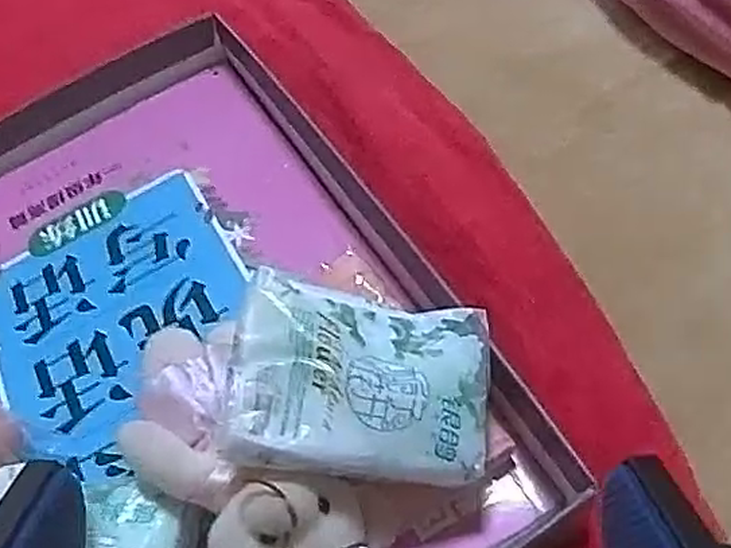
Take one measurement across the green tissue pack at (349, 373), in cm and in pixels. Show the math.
True span ≈ 5.6 cm
Endpoints: (340, 478), (356, 295)
Span in pixels = √((356 - 340)² + (478 - 295)²) = 184 px
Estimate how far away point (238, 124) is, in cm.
39.5
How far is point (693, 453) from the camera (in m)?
0.26
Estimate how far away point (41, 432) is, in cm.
30.6
